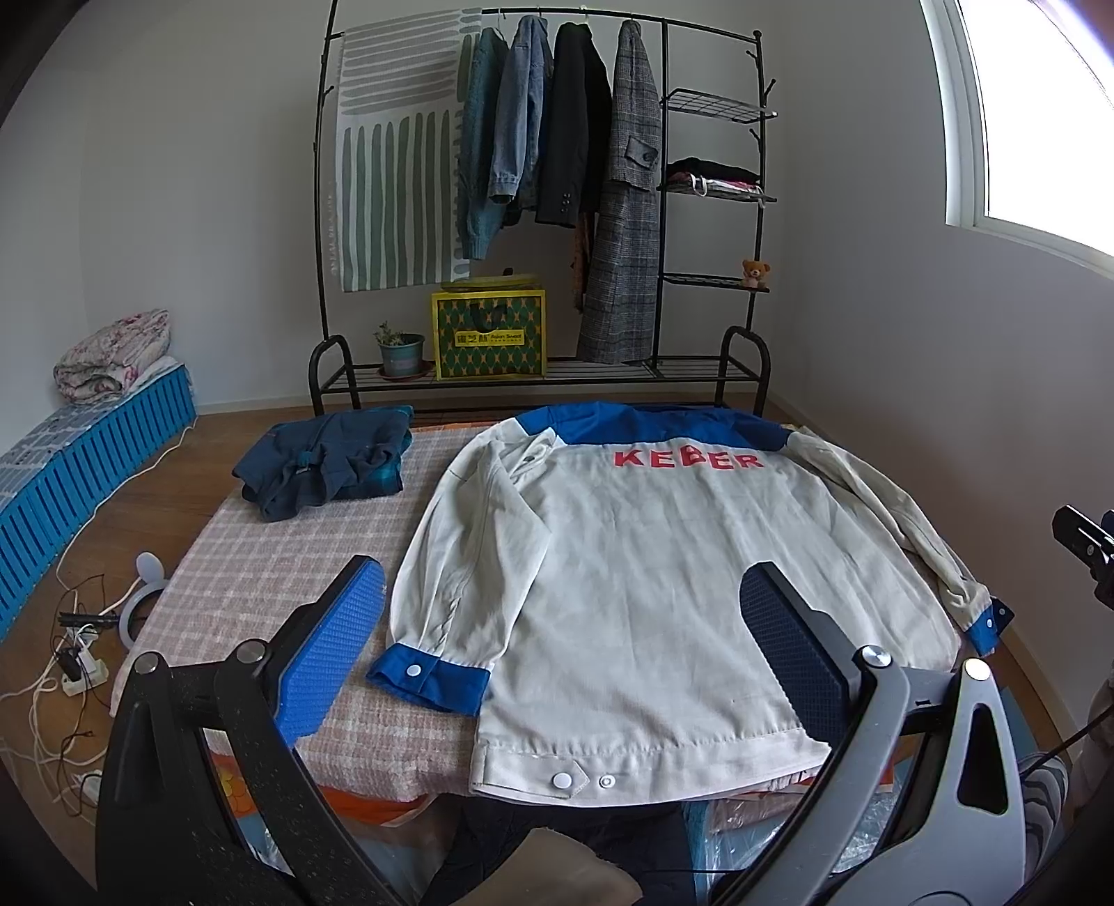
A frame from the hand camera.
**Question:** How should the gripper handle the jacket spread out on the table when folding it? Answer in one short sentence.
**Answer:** Pinch the fabric gently by an edge or cuff and fold it over slowly, keeping it smooth.

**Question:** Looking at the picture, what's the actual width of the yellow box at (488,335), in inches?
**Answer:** 12.9

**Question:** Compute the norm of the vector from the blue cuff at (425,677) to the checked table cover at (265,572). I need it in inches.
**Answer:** 11.9

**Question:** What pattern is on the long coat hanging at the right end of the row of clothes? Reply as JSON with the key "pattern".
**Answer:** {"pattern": "plaid"}

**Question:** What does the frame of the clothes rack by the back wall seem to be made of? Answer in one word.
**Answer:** Metal

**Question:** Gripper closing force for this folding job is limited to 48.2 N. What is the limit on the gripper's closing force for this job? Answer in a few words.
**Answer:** 48.2 N

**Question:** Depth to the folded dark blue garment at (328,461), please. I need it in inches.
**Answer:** 22.5

